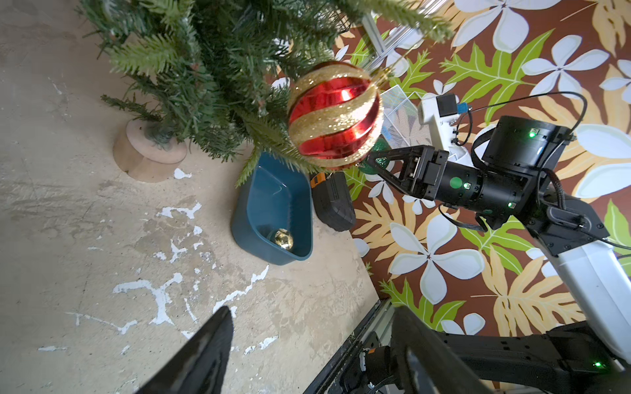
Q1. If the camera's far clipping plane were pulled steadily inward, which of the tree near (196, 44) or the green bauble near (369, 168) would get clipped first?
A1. the green bauble

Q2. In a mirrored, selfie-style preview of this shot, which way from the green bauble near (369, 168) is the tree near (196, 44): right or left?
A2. right

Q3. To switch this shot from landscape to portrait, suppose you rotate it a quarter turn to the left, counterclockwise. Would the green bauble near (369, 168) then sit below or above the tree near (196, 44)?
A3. above

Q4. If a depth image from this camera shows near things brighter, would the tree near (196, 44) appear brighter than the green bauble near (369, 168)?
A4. yes

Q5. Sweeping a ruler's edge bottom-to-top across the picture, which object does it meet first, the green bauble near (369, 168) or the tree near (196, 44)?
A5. the green bauble

